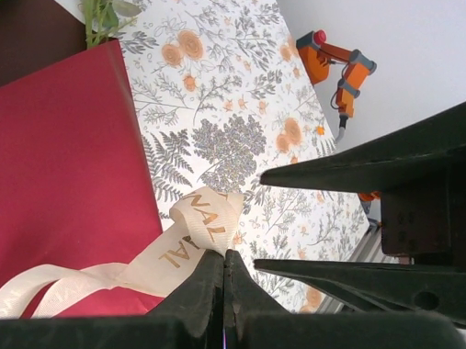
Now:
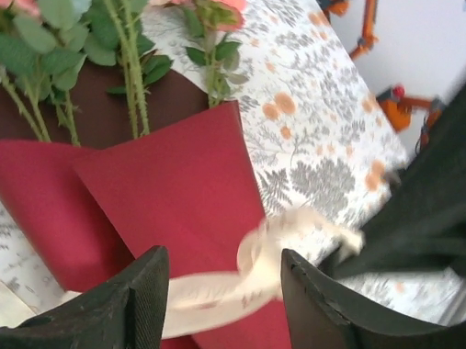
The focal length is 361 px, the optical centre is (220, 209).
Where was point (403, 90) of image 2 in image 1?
[325, 36]
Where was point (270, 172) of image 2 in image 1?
[168, 133]
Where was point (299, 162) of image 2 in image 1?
[203, 120]
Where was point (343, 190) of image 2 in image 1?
[252, 152]
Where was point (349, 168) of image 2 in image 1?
[261, 126]
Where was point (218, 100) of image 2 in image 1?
[99, 36]
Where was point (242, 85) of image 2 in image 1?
[135, 17]
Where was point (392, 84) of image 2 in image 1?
[313, 29]
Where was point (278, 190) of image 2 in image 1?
[177, 156]
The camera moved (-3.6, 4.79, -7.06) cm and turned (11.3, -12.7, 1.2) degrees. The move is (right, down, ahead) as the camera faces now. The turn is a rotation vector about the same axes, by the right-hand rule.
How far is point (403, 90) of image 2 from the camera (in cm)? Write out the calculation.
Match in image 1: (325, 36)
Lens distortion: small
Without the rotation = (325, 36) rotated by (-11.3, 12.7, -1.2) degrees = (404, 103)
Disparity in y = 103 − 90 = 13 px
Pixels from centre = 103 − 209 = -106 px
Depth = (focal length × move down − pixels from centre × move ahead) / disparity = (361 × 4.79 − (-106) × (-7.06)) / 13 = (1729.19 − 748.36) / 13 = 980.83 / 13 = 75.4 cm
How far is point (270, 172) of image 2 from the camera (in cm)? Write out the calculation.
Match in image 1: (168, 133)
Lens distortion: small
Without the rotation = (168, 133) rotated by (-11.3, 12.7, -1.2) degrees = (248, 206)
Disparity in y = 206 − 172 = 34 px
Pixels from centre = 206 − 209 = -3 px
Depth = (focal length × move down − pixels from centre × move ahead) / disparity = (361 × 4.79 − (-3) × (-7.06)) / 34 = (1729.19 − 21.18) / 34 = 1708.01 / 34 = 50.2 cm
